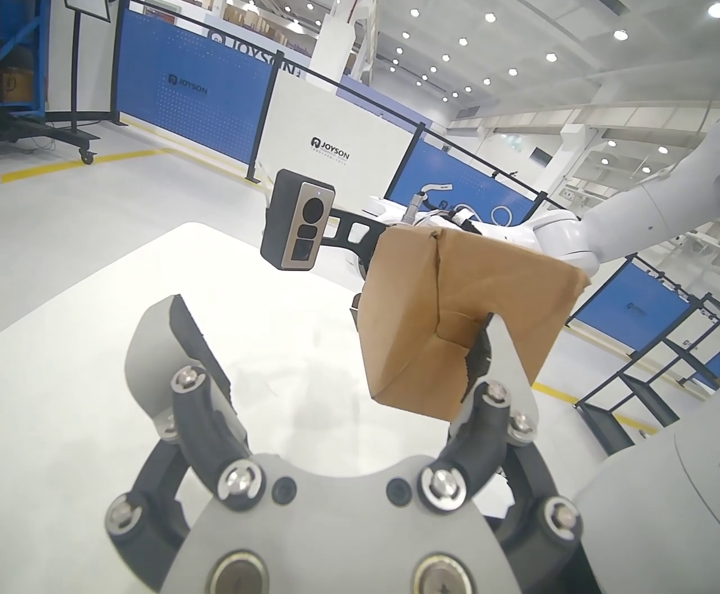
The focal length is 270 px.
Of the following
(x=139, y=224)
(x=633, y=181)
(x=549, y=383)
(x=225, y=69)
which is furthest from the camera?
(x=633, y=181)

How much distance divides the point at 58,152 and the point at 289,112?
1.870 m

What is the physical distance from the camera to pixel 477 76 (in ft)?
14.545

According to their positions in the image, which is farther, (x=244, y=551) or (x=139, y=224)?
(x=139, y=224)

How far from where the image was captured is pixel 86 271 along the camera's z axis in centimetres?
110.0

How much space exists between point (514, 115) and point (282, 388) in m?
6.043

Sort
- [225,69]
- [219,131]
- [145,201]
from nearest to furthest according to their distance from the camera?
[145,201], [225,69], [219,131]

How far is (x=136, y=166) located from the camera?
2066mm

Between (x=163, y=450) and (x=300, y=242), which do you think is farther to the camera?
(x=300, y=242)

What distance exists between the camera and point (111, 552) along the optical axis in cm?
17.8

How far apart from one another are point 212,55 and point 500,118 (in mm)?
4646

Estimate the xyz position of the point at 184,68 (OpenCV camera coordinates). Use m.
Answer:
(-1.504, -2.193, 2.366)

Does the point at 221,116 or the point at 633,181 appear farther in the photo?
the point at 633,181

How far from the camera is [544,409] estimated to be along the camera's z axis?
1.751 meters

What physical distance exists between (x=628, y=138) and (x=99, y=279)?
6.022 metres

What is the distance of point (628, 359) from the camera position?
128.51 inches

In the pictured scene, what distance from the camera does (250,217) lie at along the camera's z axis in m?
2.201

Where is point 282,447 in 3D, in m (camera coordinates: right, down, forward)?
(-0.070, 0.165, 0.302)

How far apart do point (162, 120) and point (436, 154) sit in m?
2.796

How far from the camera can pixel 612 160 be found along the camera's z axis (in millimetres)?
4017

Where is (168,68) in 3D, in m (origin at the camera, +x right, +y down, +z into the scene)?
(-1.665, -2.210, 2.368)

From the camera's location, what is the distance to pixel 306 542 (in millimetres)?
52

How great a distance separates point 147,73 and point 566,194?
5.896 metres
